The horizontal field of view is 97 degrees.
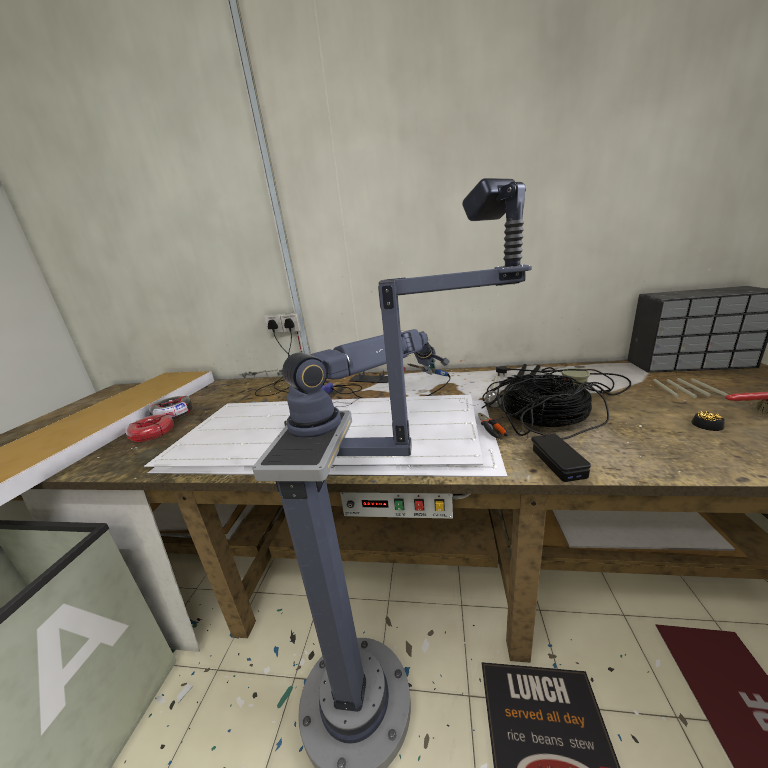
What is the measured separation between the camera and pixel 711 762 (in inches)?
36.06

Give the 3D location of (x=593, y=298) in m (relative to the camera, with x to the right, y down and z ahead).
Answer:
(0.913, -0.372, 1.464)

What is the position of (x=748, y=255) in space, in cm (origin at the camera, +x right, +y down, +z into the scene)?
(144.4, -50.9, 133.1)

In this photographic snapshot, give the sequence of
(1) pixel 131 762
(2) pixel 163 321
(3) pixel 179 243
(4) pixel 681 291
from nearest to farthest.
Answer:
(1) pixel 131 762
(4) pixel 681 291
(3) pixel 179 243
(2) pixel 163 321

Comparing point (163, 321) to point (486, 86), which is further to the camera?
point (163, 321)

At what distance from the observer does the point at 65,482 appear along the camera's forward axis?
1.061 meters

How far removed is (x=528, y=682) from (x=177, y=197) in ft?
7.754

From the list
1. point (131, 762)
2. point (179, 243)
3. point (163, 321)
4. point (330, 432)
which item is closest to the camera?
point (330, 432)

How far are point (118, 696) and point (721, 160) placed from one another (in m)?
2.750

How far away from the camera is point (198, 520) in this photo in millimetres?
1116

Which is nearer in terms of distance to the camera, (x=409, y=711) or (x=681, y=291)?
(x=409, y=711)

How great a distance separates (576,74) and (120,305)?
7.429ft

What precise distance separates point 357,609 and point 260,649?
1.280ft

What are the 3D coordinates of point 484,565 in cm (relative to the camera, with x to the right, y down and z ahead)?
(41.9, 75.8, 140.2)

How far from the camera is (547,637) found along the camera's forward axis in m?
1.240

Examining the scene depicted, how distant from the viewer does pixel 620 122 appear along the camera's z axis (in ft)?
4.031

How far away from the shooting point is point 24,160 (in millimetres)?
1559

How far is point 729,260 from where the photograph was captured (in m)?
1.345

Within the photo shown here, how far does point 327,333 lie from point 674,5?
5.526 ft

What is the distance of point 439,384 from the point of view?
149.9 cm

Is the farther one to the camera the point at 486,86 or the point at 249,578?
the point at 249,578

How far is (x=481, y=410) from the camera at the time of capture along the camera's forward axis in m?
1.223

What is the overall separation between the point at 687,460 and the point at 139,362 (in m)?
2.417
